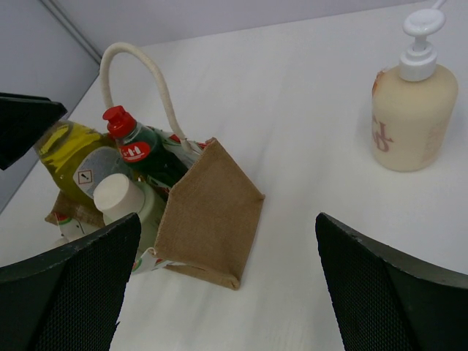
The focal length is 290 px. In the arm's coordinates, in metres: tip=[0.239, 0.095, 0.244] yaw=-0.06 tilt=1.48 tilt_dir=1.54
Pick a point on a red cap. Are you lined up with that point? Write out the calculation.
Red cap: at (121, 124)
Going straight down, the gripper lands at: (305, 303)
Gap right in the image ≈ -0.145 m
Gap up in the image ≈ 0.159 m
Image right, in the arm's axes = (cos(yaw), sin(yaw)) = (cos(-0.06), sin(-0.06)) = (0.998, -0.060)
Image up, in the arm's axes = (-sin(yaw), cos(yaw)) = (0.060, 0.998)
Move = gap right * image right + gap up * image up = -0.145 * (0.998, -0.060) + 0.159 * (0.060, 0.998) = (-0.135, 0.167) m
New position = tip + move = (0.239, 0.095) + (-0.135, 0.167) = (0.104, 0.262) m
Length of the move = sqrt((-0.135)^2 + 0.167^2) = 0.215 m
Lined up (within 0.02 m)? 0.215 >= 0.02, so no
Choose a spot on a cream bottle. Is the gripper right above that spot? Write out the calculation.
Cream bottle: at (414, 94)
Going straight down, the gripper lands at: (305, 303)
Gap right in the image ≈ 0.150 m
Gap up in the image ≈ 0.152 m
Image right, in the arm's axes = (cos(yaw), sin(yaw)) = (cos(-0.06), sin(-0.06)) = (0.998, -0.060)
Image up, in the arm's axes = (-sin(yaw), cos(yaw)) = (0.060, 0.998)
Move = gap right * image right + gap up * image up = 0.150 * (0.998, -0.060) + 0.152 * (0.060, 0.998) = (0.159, 0.143) m
New position = tip + move = (0.239, 0.095) + (0.159, 0.143) = (0.398, 0.238) m
Length of the move = sqrt(0.159^2 + 0.143^2) = 0.214 m
Lined up (within 0.02 m)? 0.214 >= 0.02, so no
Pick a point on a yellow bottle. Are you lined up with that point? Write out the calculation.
Yellow bottle: at (78, 156)
Going straight down, the gripper lands at: (305, 303)
Gap right in the image ≈ -0.208 m
Gap up in the image ≈ 0.140 m
Image right, in the arm's axes = (cos(yaw), sin(yaw)) = (cos(-0.06), sin(-0.06)) = (0.998, -0.060)
Image up, in the arm's axes = (-sin(yaw), cos(yaw)) = (0.060, 0.998)
Move = gap right * image right + gap up * image up = -0.208 * (0.998, -0.060) + 0.140 * (0.060, 0.998) = (-0.199, 0.152) m
New position = tip + move = (0.239, 0.095) + (-0.199, 0.152) = (0.040, 0.247) m
Length of the move = sqrt((-0.199)^2 + 0.152^2) = 0.250 m
Lined up (within 0.02 m)? 0.250 >= 0.02, so no
